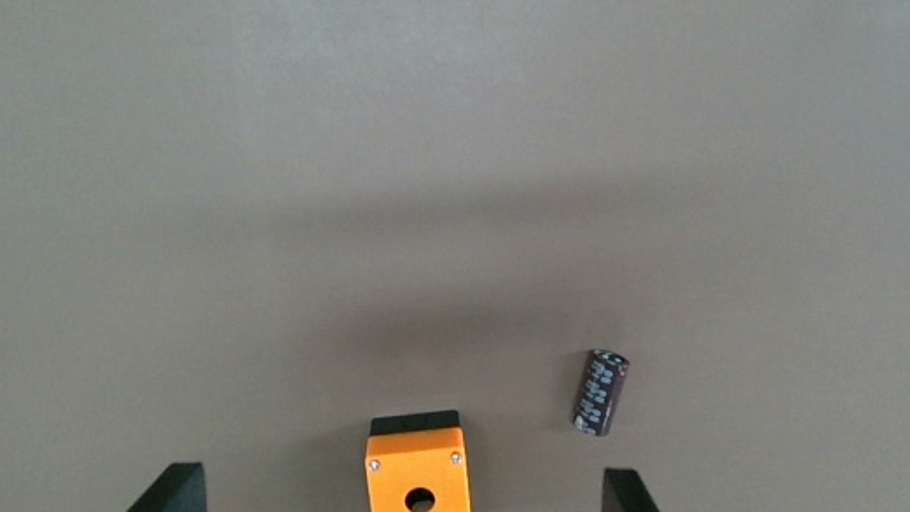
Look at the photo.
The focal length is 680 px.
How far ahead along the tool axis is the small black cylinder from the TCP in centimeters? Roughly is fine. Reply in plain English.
Approx. 35 cm.
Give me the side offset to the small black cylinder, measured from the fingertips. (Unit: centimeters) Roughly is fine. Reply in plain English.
I'd say 13 cm to the right.
